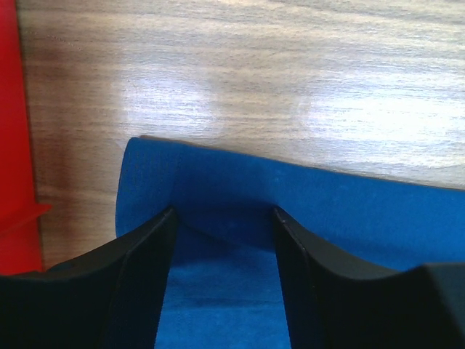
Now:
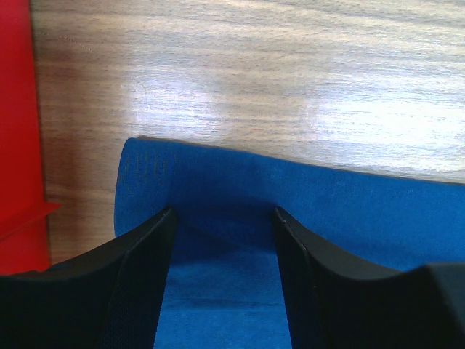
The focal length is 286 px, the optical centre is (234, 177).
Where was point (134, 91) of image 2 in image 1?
[124, 90]
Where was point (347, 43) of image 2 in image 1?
[338, 40]
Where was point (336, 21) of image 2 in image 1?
[327, 18]
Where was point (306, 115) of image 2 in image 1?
[298, 112]
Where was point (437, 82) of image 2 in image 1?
[428, 78]
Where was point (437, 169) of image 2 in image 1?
[429, 165]
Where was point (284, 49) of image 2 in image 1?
[275, 46]
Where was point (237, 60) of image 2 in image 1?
[228, 58]
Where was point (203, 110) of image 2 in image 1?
[195, 109]
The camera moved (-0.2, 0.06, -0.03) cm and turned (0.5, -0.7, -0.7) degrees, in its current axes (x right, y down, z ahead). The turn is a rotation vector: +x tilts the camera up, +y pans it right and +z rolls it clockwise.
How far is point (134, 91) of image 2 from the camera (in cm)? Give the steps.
Same point in image 1: (124, 90)
Lens distortion: small
Corrected for the turn = (124, 90) rotated by (-0.5, 0.7, 0.7) degrees = (129, 92)
Parallax in x = 129 - 134 = -5 px, too small to triangulate
Estimated depth ≈ 14.0 cm
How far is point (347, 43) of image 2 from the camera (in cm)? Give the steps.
Same point in image 1: (338, 40)
Lens distortion: small
Corrected for the turn = (338, 40) rotated by (-0.5, 0.7, 0.7) degrees = (343, 44)
Parallax in x = 343 - 347 = -4 px, too small to triangulate
Estimated depth ≈ 13.2 cm
